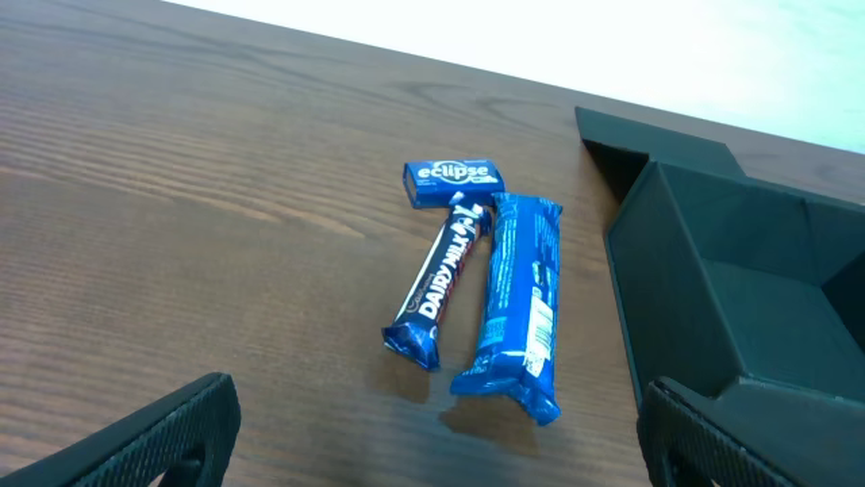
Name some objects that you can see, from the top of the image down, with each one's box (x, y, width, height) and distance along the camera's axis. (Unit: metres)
- dark green plastic bin: [577, 108, 288, 378], 0.348 m
- blue gum pack: [403, 160, 102, 48], 0.342 m
- blue snack package: [450, 193, 112, 233], 0.223 m
- blue snack package: [382, 204, 107, 167], 0.241 m

